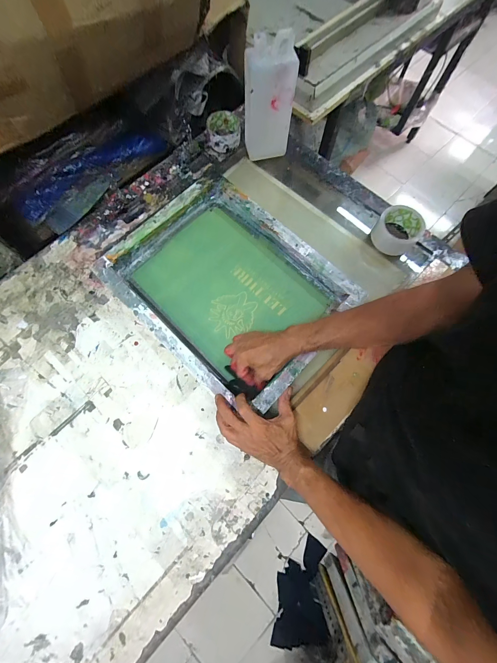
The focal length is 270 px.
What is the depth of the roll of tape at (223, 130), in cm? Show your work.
Opposite edges: (224, 110), (224, 154)
Real size ~ 11.0 cm
Apparent size = 154 - 110 = 44 px
Distance = focal length * real size / apparent size = 270 * 11.0 / 44 = 67.5 cm
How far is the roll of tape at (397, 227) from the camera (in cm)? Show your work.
Opposite edges: (413, 209), (381, 253)
Real size ~ 12.3 cm
Apparent size = sqrt((413 - 381)**2 + (253 - 209)**2) = 54 px
Distance = focal length * real size / apparent size = 270 * 12.3 / 54 = 61.5 cm
